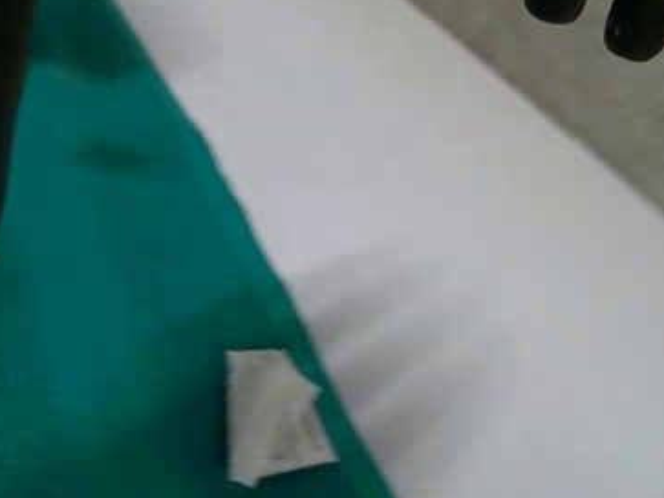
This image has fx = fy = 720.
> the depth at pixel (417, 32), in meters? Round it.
roughly 0.64 meters
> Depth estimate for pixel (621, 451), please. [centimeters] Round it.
roughly 34 centimeters
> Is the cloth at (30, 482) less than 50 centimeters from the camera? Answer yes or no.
yes
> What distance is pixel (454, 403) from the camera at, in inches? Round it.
roughly 12 inches
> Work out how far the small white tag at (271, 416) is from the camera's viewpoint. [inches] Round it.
roughly 10 inches
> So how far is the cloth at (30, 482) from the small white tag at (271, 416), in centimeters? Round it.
roughly 8 centimeters
